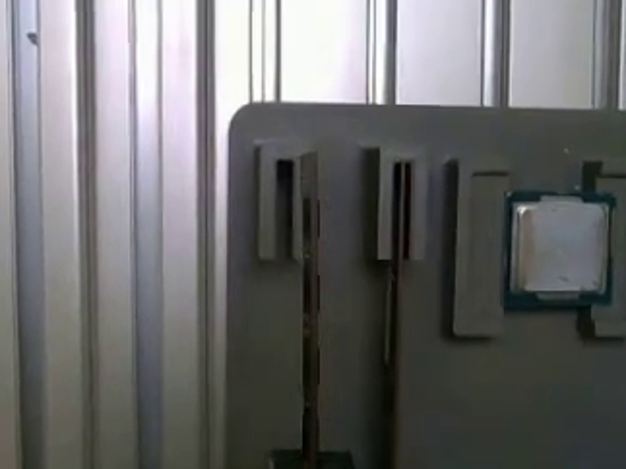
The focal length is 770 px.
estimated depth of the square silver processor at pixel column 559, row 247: 250 millimeters
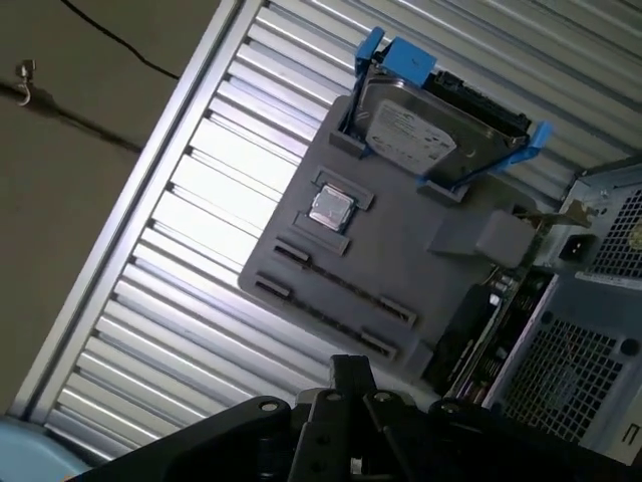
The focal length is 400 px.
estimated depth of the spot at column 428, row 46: 375 millimeters
